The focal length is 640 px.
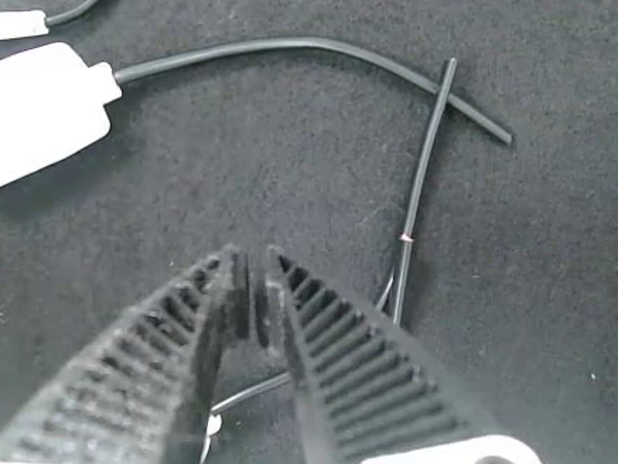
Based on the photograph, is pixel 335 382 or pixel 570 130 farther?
pixel 570 130

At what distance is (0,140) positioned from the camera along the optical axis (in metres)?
0.182

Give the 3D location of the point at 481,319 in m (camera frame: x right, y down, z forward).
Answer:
(0.049, 0.024, 0.186)

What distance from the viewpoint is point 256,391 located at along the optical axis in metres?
0.187

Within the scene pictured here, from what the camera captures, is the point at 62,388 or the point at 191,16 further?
the point at 191,16

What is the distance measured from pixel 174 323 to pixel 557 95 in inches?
5.40

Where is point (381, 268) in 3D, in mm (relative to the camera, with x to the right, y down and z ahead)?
(21, 10, 189)

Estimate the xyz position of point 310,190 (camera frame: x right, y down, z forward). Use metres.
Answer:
(0.000, -0.012, 0.192)

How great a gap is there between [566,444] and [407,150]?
0.301ft

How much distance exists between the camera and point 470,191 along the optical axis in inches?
7.43

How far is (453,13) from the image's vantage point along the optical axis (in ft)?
0.633

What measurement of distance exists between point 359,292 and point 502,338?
0.138 feet

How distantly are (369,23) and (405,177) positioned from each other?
49mm

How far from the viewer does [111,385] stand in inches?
3.70

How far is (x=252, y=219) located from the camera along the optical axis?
19.2 cm

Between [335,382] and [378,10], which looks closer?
[335,382]

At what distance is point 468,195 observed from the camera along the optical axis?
189 mm

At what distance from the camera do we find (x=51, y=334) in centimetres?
19.4

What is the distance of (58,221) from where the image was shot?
0.196 metres

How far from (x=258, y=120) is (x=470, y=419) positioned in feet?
0.413

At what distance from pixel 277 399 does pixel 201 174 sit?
7.0 centimetres
